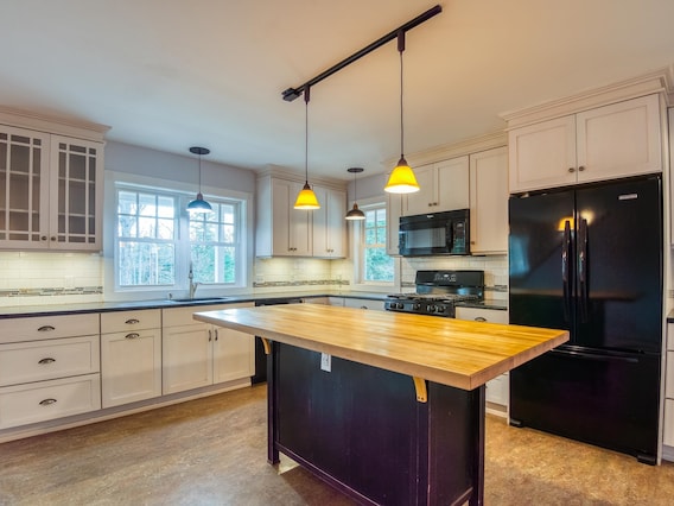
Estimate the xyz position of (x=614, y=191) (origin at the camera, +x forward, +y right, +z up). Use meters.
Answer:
(2.61, 1.84, 0.41)

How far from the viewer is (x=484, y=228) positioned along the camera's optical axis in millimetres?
3656

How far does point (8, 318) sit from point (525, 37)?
3.71m

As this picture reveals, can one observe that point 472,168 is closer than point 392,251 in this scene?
Yes

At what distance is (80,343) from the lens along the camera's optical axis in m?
2.97

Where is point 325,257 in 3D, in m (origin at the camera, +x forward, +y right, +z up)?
(5.12, -0.15, -0.05)

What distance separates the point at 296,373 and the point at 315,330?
0.55 metres

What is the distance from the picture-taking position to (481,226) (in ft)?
12.1

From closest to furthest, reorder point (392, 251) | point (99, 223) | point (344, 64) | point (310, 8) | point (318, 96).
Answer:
point (310, 8) → point (344, 64) → point (318, 96) → point (99, 223) → point (392, 251)

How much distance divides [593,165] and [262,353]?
3332 millimetres

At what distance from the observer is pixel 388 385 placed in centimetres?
178

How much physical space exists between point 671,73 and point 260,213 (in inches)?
150

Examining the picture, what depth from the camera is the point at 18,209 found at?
9.83ft

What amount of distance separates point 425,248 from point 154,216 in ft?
9.27

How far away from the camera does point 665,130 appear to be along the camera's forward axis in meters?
2.54

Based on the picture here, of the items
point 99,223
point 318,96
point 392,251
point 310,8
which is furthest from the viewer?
point 392,251

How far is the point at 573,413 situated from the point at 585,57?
2324 millimetres

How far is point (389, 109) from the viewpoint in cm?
302

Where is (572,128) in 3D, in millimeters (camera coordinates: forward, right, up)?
(2798, 1677, 884)

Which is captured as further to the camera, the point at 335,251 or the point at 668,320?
the point at 335,251

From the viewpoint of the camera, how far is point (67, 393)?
291cm

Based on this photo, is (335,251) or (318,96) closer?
(318,96)

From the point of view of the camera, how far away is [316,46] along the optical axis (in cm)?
214
